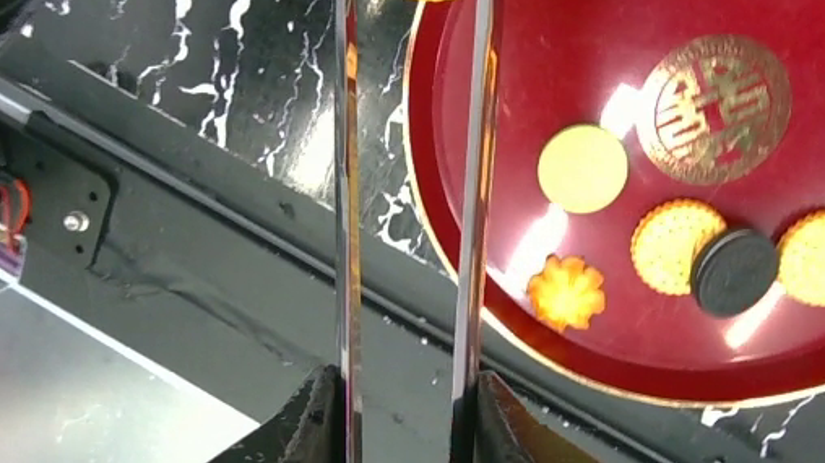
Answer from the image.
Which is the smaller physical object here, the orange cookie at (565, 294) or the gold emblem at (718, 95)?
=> the orange cookie
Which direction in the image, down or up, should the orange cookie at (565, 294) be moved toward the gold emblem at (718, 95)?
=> up
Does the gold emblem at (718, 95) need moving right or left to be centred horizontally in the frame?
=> left
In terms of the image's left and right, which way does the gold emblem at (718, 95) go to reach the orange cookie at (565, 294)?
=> left
